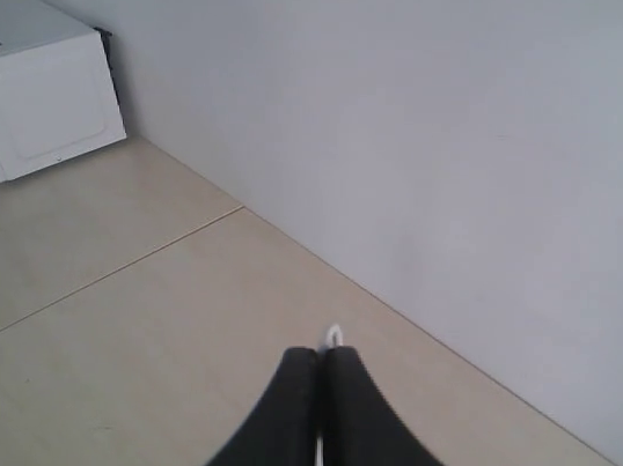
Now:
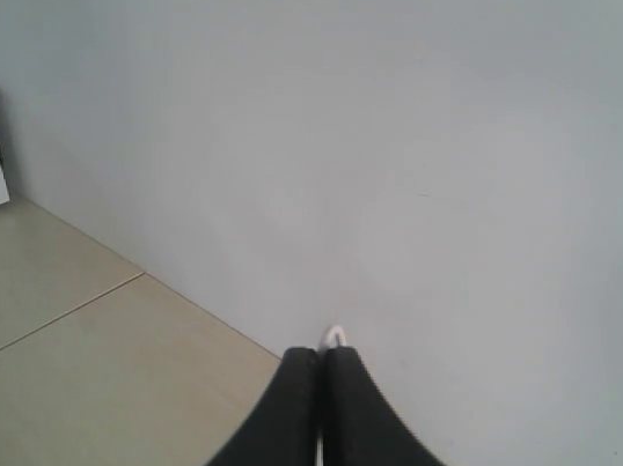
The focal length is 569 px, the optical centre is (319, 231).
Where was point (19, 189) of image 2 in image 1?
[134, 127]
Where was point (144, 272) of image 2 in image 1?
[243, 205]
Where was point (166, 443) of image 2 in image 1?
[261, 355]
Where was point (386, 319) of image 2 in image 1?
[464, 256]
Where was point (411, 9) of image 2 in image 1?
out of view
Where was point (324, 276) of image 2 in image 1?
[407, 214]
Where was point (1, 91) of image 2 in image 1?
[117, 35]
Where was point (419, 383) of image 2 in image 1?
[494, 317]
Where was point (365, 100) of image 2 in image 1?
[451, 42]
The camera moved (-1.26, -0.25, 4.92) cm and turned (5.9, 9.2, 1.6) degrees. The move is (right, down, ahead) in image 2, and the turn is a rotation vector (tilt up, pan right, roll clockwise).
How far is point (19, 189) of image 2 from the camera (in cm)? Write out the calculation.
In image 1: (134, 127)
Lens distortion: small
Without the rotation = (134, 127) rotated by (-5.9, -9.2, -1.6) degrees = (28, 188)
Shift in x = 28 - 19 = 9 px, too small to triangulate
Depth ~ 123.8 cm
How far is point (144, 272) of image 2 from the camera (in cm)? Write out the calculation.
In image 1: (243, 205)
Lens distortion: small
Without the rotation = (243, 205) rotated by (-5.9, -9.2, -1.6) degrees = (147, 267)
Shift in y = 267 - 272 = -5 px, too small to triangulate
Depth ~ 103.3 cm
